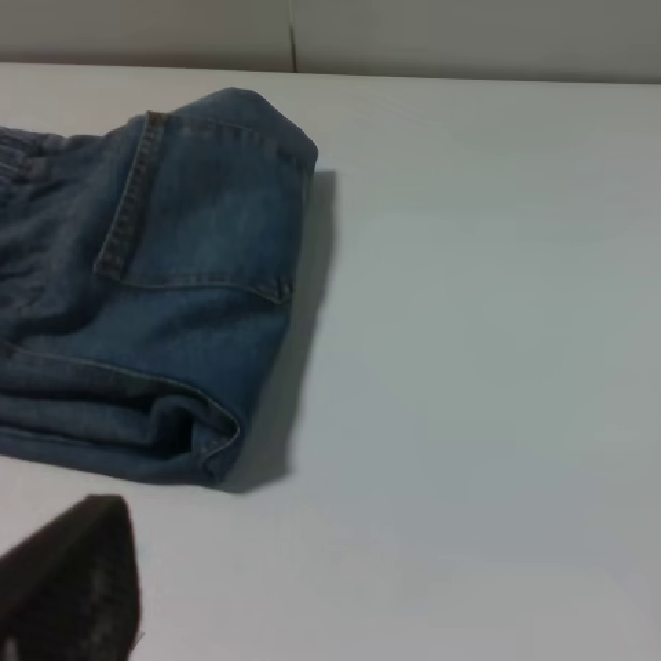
Is the shorts near x=141, y=305 leftwards compared to the claw? yes
Still short of the shorts near x=141, y=305 after the jaws advance 60 cm straight ahead? no
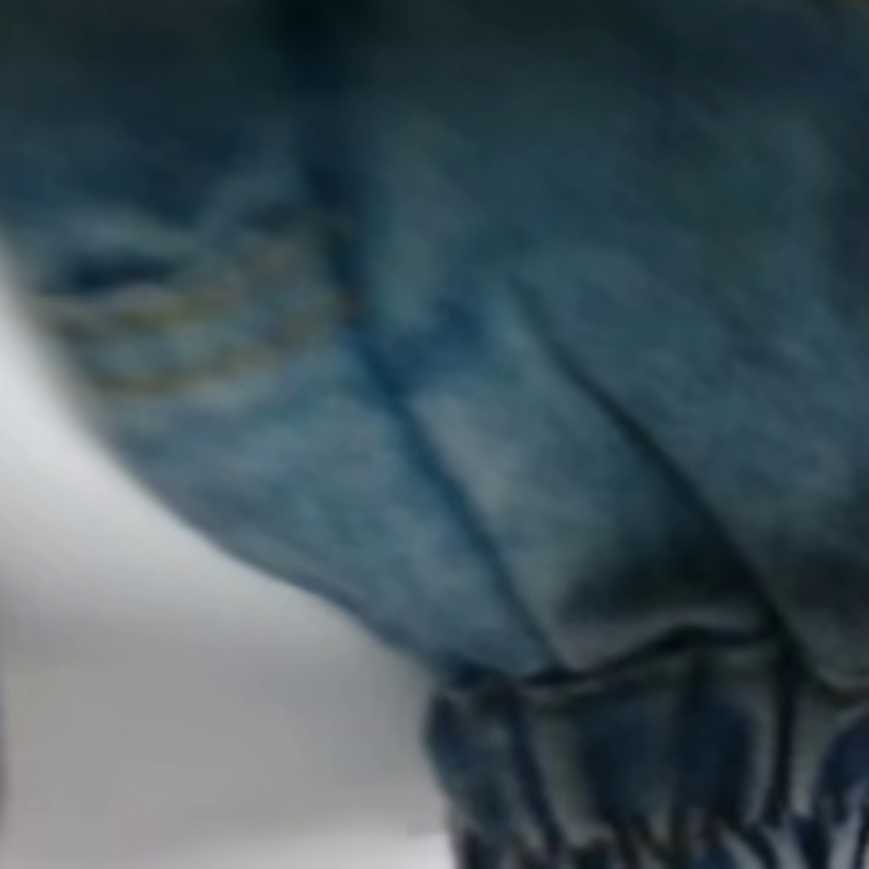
Is the gathered waistband near x=706, y=767 leftwards compared to the claw? no
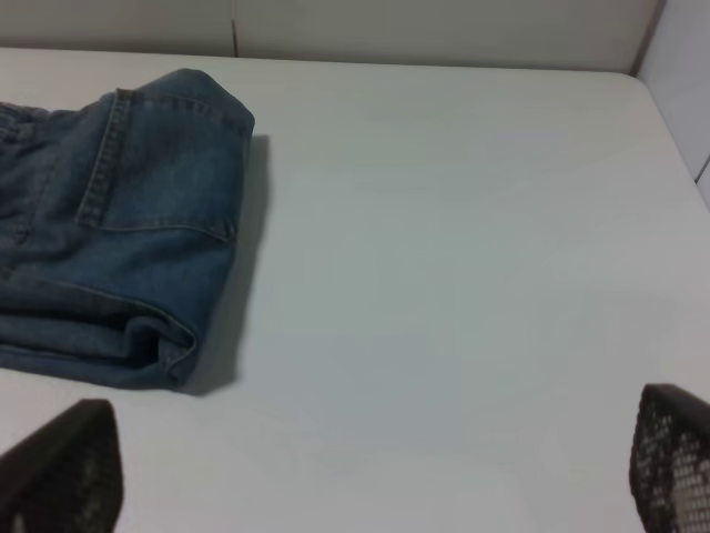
Is the shorts near x=123, y=243 leftwards compared to the claw? yes
